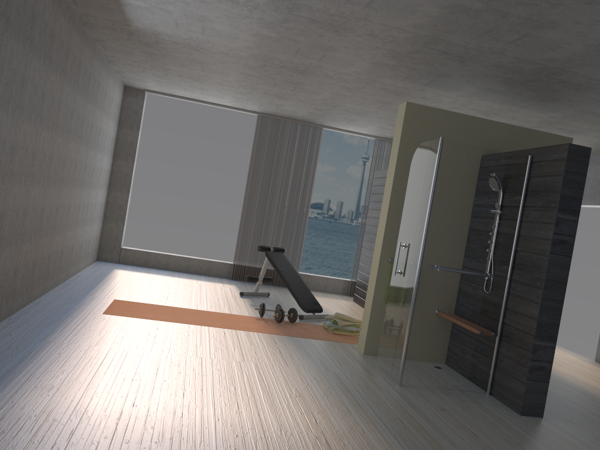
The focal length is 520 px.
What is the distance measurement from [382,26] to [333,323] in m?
3.23

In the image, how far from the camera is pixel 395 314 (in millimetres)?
4560

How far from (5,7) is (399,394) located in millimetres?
3878

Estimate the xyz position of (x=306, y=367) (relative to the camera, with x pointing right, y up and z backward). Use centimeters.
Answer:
(6, -120, -437)

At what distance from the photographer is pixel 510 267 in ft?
14.5

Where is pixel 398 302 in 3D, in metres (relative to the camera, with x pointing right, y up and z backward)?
(0.86, -0.67, -4.54)

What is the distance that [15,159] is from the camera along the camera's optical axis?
3.94 meters

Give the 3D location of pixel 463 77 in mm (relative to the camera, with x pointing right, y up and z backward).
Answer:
(1518, 1372, -4817)

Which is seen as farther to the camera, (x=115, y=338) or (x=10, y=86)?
(x=115, y=338)

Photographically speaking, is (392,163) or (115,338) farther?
(392,163)

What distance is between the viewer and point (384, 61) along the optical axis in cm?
476

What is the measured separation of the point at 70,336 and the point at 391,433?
102 inches

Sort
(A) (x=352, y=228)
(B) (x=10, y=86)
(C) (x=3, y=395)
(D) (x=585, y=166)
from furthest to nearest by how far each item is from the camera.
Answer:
(A) (x=352, y=228)
(D) (x=585, y=166)
(B) (x=10, y=86)
(C) (x=3, y=395)

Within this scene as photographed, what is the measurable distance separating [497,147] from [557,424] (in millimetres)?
2648

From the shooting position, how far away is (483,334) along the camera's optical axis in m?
4.41

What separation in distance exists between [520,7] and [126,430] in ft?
11.1

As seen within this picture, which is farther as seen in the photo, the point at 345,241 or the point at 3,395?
the point at 345,241

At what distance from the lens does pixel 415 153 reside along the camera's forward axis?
4.71 m

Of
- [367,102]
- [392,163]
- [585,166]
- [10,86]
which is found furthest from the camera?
[367,102]

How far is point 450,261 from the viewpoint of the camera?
14.2ft

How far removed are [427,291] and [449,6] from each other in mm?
2168

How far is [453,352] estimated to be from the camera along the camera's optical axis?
4.36 m

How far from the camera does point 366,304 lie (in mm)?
5244
